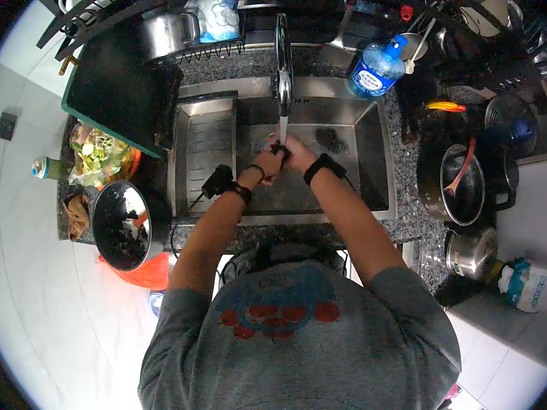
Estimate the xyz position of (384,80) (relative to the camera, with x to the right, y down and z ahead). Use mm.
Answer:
(289, -328, 426)

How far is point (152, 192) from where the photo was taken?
0.529m

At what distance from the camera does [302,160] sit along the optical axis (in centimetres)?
47.3

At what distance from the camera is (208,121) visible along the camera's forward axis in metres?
0.606

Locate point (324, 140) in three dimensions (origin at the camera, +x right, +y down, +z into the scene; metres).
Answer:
(0.187, -0.237, 0.732)

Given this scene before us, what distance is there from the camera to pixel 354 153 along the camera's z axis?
71.6 centimetres

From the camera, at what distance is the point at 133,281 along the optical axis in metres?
0.807

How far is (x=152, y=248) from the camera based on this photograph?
51.0cm

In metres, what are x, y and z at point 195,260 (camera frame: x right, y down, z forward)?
(-0.111, 0.079, 0.277)

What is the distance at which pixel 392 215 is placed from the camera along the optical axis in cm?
54.8

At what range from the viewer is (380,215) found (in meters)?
0.556

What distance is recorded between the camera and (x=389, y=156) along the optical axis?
21.64 inches

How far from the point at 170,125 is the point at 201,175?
0.625 ft
